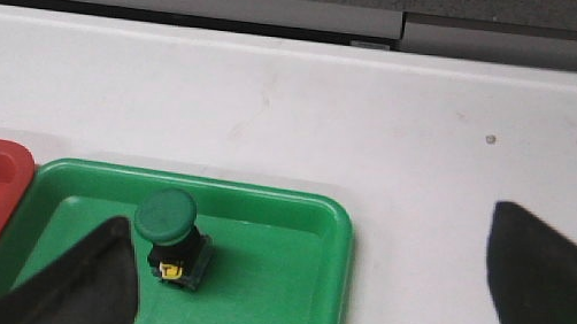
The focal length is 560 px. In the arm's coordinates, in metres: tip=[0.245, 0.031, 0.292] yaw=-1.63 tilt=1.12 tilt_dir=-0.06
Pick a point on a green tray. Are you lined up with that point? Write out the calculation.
Green tray: at (259, 323)
Where the gripper would land if lowered straight down: below the picture
Offset right in the picture ~ -0.042 m
Offset up in the picture ~ 0.098 m
Picture right, in the arm's axes = (cos(yaw), sin(yaw)) = (cos(-1.63), sin(-1.63)) = (-0.059, -0.998)
Picture up, in the arm's axes = (-sin(yaw), cos(yaw)) = (0.998, -0.059)
Move = offset right * picture right + offset up * picture up = -0.042 * (-0.059, -0.998) + 0.098 * (0.998, -0.059) = (0.100, 0.036) m
New position = tip + move = (0.245, 0.031) + (0.100, 0.036) = (0.345, 0.067) m
Distance to move = sqrt(0.100**2 + 0.036**2) = 0.106 m
Lined up (within 0.02 m)? 0.106 >= 0.02, so no
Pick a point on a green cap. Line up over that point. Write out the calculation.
Green cap: at (167, 214)
Where the gripper would land if lowered straight down: below the picture
Offset right in the picture ~ -0.094 m
Offset up in the picture ~ 0.134 m
Picture right, in the arm's axes = (cos(yaw), sin(yaw)) = (cos(-1.63), sin(-1.63)) = (-0.059, -0.998)
Picture up, in the arm's axes = (-sin(yaw), cos(yaw)) = (0.998, -0.059)
Move = offset right * picture right + offset up * picture up = -0.094 * (-0.059, -0.998) + 0.134 * (0.998, -0.059) = (0.139, 0.086) m
New position = tip + move = (0.245, 0.031) + (0.139, 0.086) = (0.384, 0.117) m
Distance to move = sqrt(0.139**2 + 0.086**2) = 0.163 m
Lined up before the move (within 0.02 m)? 0.163 >= 0.02, so no
